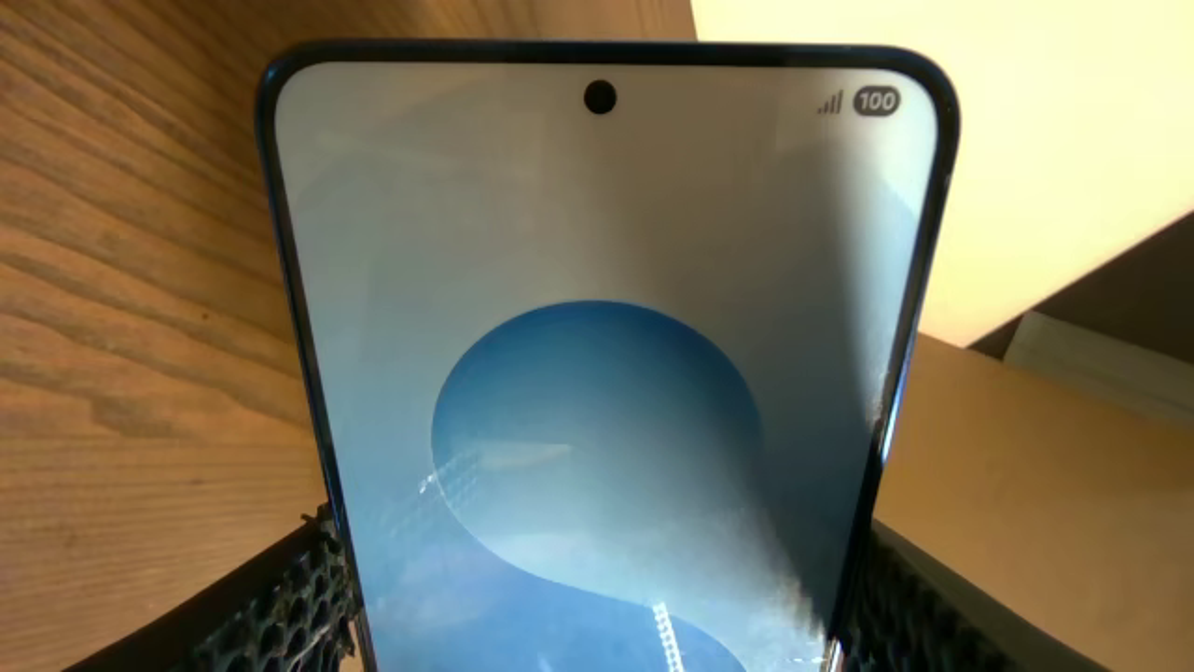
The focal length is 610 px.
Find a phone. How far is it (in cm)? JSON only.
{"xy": [607, 230], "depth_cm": 6.9}
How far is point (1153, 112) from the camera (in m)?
0.34
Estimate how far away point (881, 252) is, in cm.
6.8
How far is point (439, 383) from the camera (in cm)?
7.7
